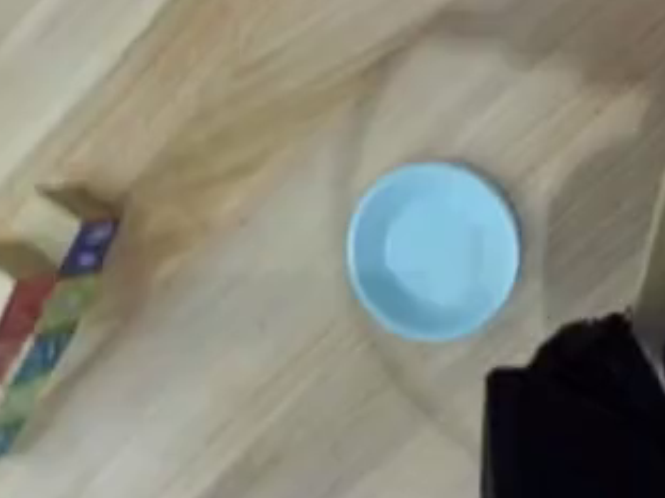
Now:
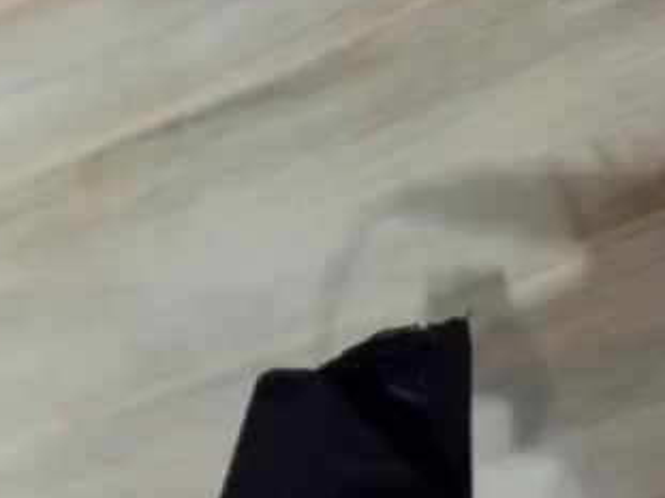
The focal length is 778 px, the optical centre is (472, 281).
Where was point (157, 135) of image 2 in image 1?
out of view
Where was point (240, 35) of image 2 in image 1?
[139, 477]
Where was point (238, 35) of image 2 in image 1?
[137, 478]
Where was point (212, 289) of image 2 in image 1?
out of view
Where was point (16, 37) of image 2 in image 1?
out of view
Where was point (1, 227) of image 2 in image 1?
out of view
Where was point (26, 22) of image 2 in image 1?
out of view
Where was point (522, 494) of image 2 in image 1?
out of view
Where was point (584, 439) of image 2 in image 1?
out of view
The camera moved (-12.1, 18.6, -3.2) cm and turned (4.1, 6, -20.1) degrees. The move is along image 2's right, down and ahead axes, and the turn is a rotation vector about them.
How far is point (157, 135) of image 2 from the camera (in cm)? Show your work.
In image 1: out of view, so can't triangulate
Depth by eye ≈ 41.6 cm
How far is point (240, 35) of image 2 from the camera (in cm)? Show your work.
In image 1: (139, 477)
Lens distortion: small
With the camera's turn undone = (139, 477) rotated by (-4.1, -6, 20.1) degrees = (-29, 397)
Shift in y = 397 - 35 = 362 px
Pixels from centre = 397 - 281 = 116 px
Depth = (focal length · move down - pixels from centre · move ahead) / shift = (778 · 18.6 - 116 · (-3.2)) / 362 = (14470.8 - (-371.2)) / 362 = 14842 / 362 = 41.0 cm
